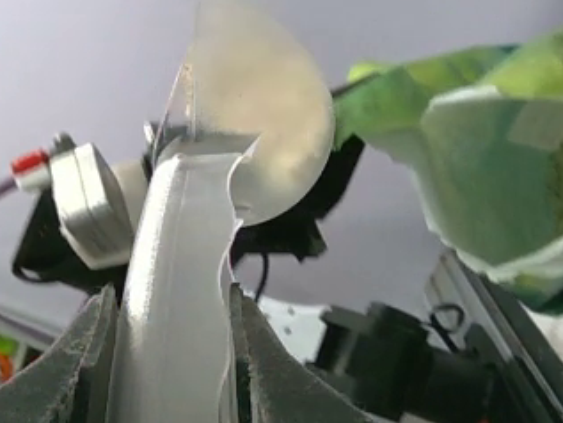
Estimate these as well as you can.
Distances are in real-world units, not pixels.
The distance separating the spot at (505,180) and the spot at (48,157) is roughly 21.2 cm.
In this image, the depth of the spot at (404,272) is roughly 89.7 cm.
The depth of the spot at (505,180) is 31.2 cm.
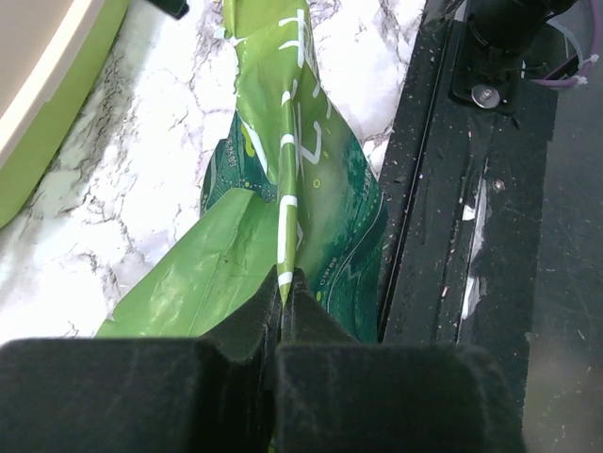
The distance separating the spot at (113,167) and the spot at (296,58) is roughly 24.2 cm.
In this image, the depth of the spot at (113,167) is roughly 31.9 cm.
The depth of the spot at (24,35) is 23.8 cm.
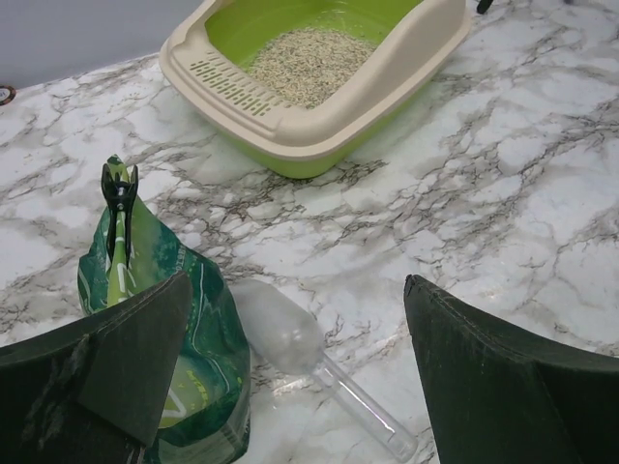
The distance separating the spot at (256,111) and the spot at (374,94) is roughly 12.6 cm.
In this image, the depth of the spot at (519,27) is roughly 59.5 cm.
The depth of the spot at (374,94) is 40.1 cm.
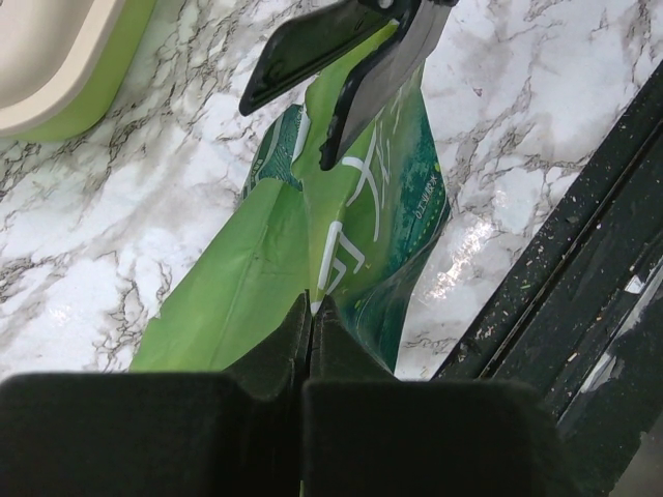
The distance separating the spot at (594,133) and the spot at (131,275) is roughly 39.4 cm.
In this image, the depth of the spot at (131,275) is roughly 30.7 cm.
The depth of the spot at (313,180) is 14.4 cm.
